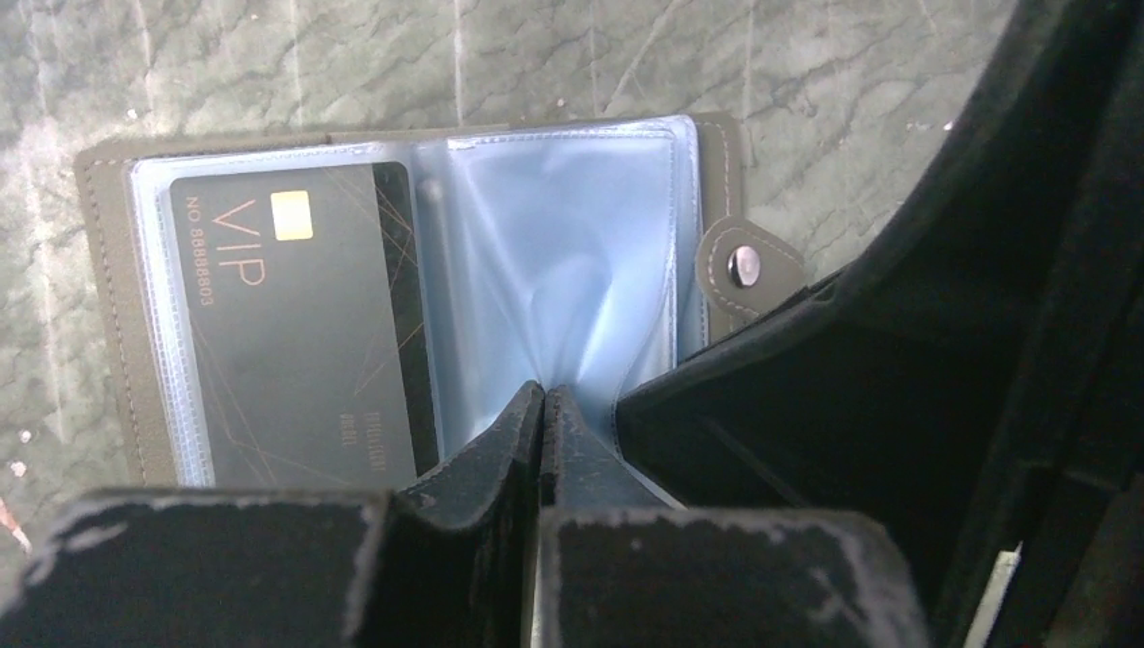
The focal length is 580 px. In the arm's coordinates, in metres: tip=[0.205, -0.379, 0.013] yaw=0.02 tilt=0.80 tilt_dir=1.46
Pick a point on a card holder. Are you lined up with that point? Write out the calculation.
Card holder: at (116, 270)
Spot straight below the gripper: (544, 389)
Error right in the image ≈ -0.106 m
Error up in the image ≈ 0.031 m
Image right, in the arm's axes = (cos(yaw), sin(yaw)) = (cos(0.02), sin(0.02)) = (1.000, 0.020)
Image up, in the arm's axes = (-sin(yaw), cos(yaw)) = (-0.020, 1.000)
Move = error right · image right + error up · image up = -0.106 · (1.000, 0.020) + 0.031 · (-0.020, 1.000) = (-0.107, 0.029) m
Target = tip + move = (0.205, -0.379) + (-0.107, 0.029) = (0.098, -0.350) m
Length of the move = √((-0.107)² + 0.029²) = 0.111 m
Lined up (within 0.02 m)? 0.111 ≥ 0.02, so no
